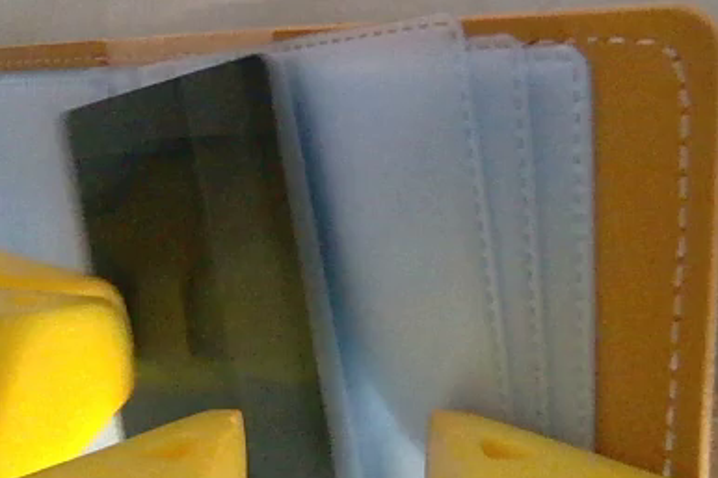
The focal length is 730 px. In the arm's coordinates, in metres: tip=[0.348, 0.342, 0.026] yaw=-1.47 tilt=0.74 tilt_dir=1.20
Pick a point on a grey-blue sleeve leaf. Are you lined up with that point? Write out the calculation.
Grey-blue sleeve leaf: pixel (391, 276)
Going straight down, the gripper lands at: (366, 431)
Error right in the image ≈ 0.003 m
Error up in the image ≈ 0.022 m
Image right, in the arm's axes = (cos(yaw), sin(yaw)) = (cos(-1.47), sin(-1.47)) = (0.101, -0.995)
Image up, in the arm's axes = (-sin(yaw), cos(yaw)) = (0.995, 0.101)
Move = error right × image right + error up × image up = 0.003 × (0.101, -0.995) + 0.022 × (0.995, 0.101) = (0.022, -0.001) m
Goal = tip + move = (0.348, 0.342) + (0.022, -0.001) = (0.370, 0.341) m
Length of the move = √(0.022² + (-0.001)²) = 0.022 m
Lined up (within 0.02 m)? 0.022 ≥ 0.02, so no
